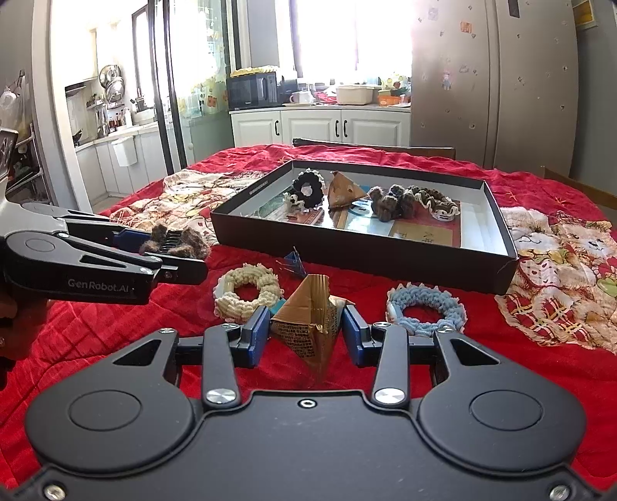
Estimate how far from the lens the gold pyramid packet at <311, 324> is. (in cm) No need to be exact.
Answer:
12 cm
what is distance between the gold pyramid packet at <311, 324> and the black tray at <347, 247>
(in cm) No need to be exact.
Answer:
14 cm
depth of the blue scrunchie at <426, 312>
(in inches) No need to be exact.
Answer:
8 in
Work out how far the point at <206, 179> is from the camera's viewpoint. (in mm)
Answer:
550 mm
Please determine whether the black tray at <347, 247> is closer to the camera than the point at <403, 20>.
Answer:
yes
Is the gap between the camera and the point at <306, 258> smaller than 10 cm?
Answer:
no
